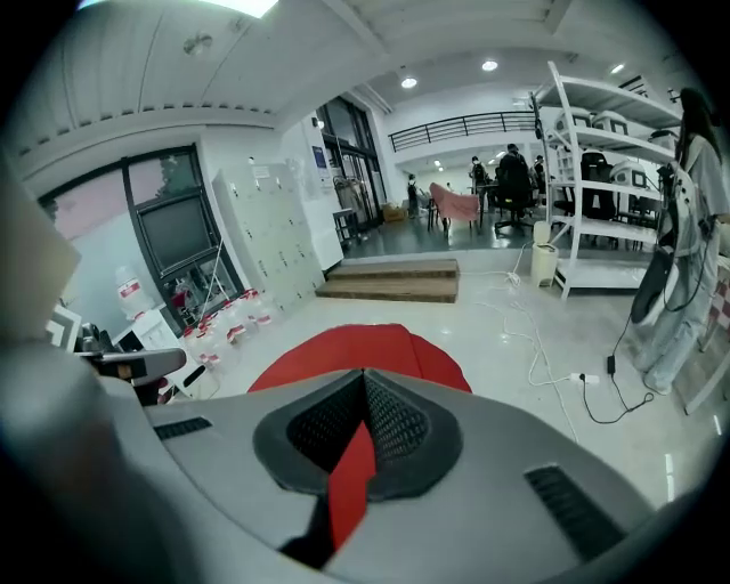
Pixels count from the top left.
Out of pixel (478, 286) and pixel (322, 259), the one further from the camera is pixel (322, 259).
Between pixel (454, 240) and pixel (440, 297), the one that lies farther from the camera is pixel (454, 240).
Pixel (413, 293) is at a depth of one hundred sixty-four centimetres.
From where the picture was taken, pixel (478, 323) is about one hundred eighteen centimetres away.
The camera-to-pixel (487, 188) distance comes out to two hundred thirty-three centimetres.
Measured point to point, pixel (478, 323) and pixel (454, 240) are one hundred forty-six centimetres apart.
